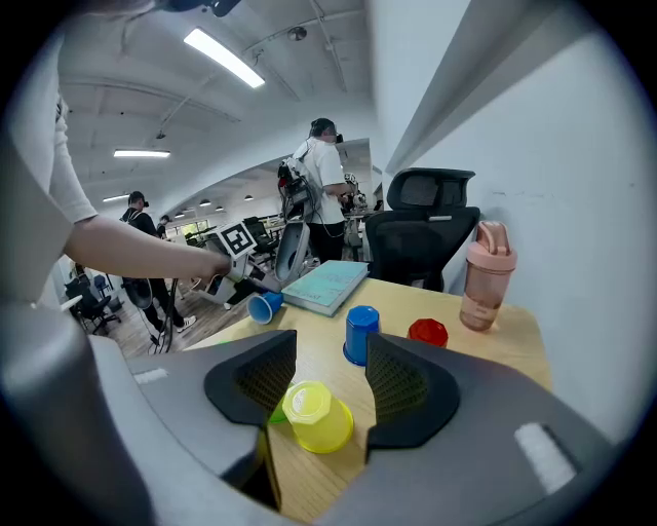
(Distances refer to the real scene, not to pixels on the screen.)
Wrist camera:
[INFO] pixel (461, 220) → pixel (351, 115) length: 288 centimeters
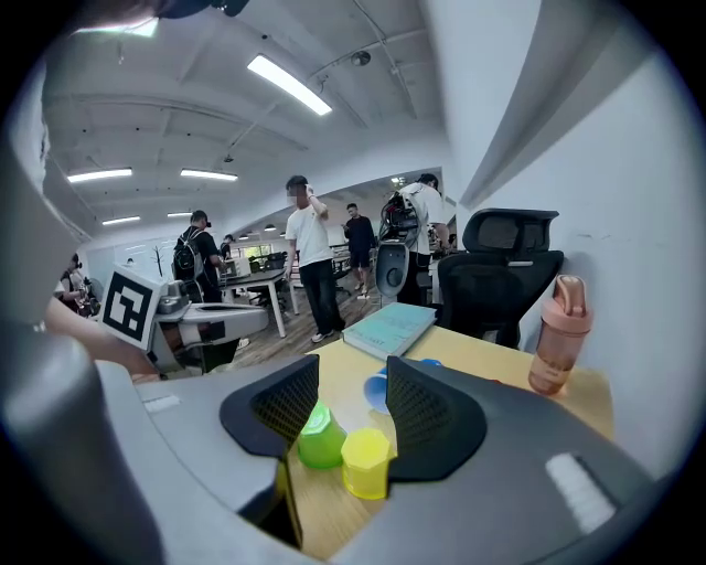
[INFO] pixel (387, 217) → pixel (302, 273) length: 96 centimeters
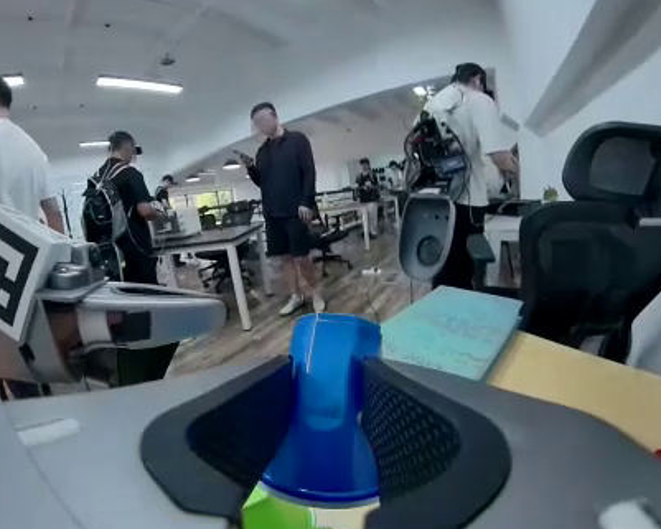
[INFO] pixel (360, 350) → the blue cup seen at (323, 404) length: 3 centimeters
